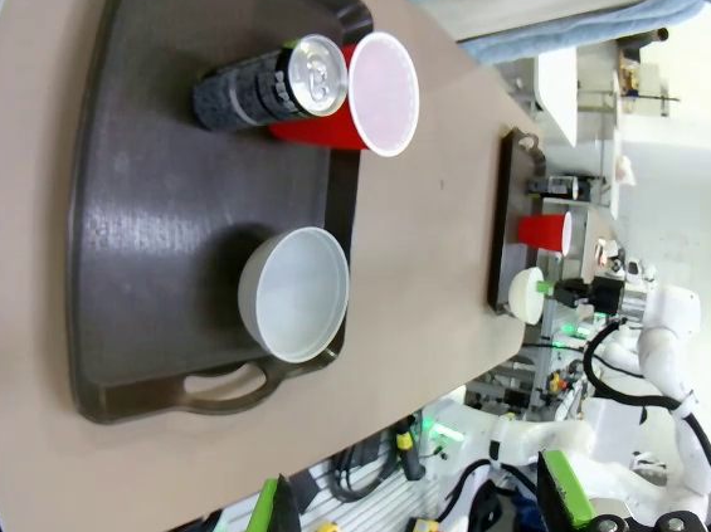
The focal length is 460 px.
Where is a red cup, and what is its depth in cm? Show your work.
Position in the image: (546, 233)
Opposite edges: (544, 215), (544, 248)
Size in pixels = 248 - 215 = 33 px
Real size: about 7.3 cm
Depth = focal length * real size / size in pixels = 460 * 7.3 / 33 = 101.8 cm
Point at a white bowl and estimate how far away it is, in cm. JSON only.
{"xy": [295, 277], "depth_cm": 40.8}
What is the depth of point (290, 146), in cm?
39.6
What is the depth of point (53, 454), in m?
0.235
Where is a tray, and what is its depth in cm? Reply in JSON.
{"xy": [175, 201], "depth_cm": 30.5}
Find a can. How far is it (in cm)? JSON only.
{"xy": [295, 82], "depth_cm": 24.1}
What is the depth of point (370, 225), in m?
0.532
